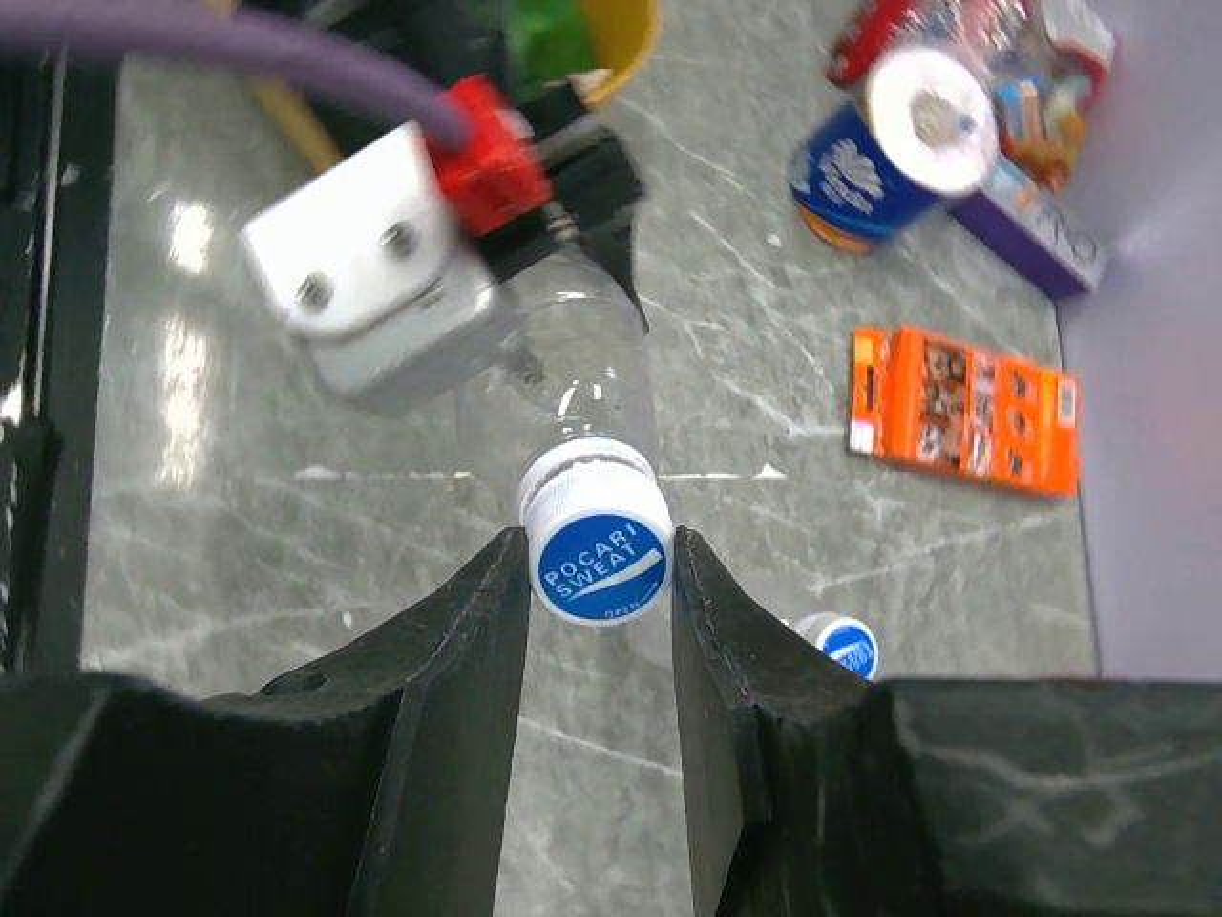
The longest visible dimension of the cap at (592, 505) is thirty-eight millimetres.
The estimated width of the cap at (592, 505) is twenty-seven millimetres.
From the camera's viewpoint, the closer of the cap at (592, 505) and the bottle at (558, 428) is the cap.
